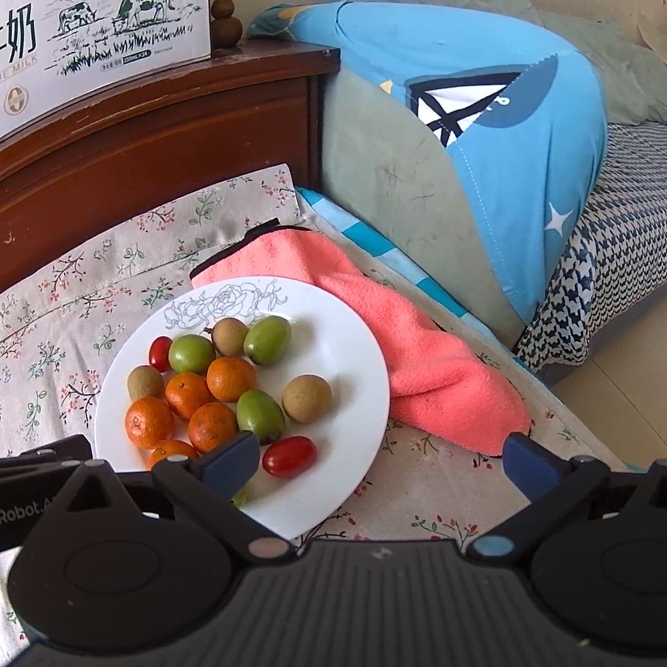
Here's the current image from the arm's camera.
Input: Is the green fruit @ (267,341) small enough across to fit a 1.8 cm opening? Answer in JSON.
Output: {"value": false}
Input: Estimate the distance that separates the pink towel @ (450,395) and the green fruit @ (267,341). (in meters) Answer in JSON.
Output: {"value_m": 0.12}
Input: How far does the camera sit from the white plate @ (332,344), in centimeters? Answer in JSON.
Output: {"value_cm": 26}
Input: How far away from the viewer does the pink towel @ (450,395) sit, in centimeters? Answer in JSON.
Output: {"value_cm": 23}
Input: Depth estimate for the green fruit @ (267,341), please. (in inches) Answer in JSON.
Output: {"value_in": 9}
